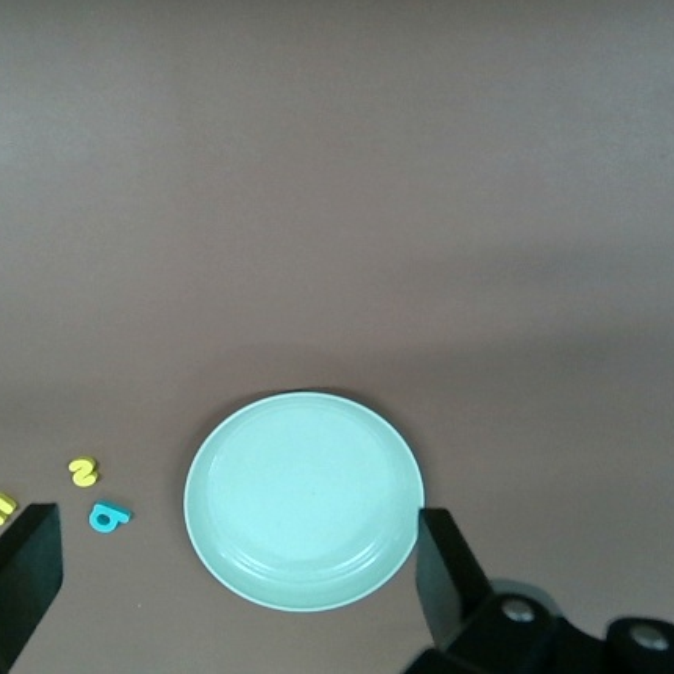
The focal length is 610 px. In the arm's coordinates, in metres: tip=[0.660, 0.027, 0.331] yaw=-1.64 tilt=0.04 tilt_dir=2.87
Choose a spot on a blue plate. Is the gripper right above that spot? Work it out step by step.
Blue plate: at (303, 497)
Where the gripper would land: (270, 309)
Gap right in the image: about 0.025 m
Gap up in the image: about -0.165 m
Image right, in the arm's axes = (cos(yaw), sin(yaw)) = (cos(-1.64), sin(-1.64)) = (-0.069, -0.998)
Image up, in the arm's axes = (-sin(yaw), cos(yaw)) = (0.998, -0.069)
Move = gap right * image right + gap up * image up = 0.025 * (-0.069, -0.998) + (-0.165) * (0.998, -0.069) = (-0.166, -0.014) m
New position = tip + move = (0.660, 0.027) + (-0.166, -0.014) = (0.494, 0.013) m
Distance to move = sqrt((-0.166)^2 + (-0.014)^2) = 0.167 m
Lined up (within 0.02 m)? 0.167 >= 0.02, so no
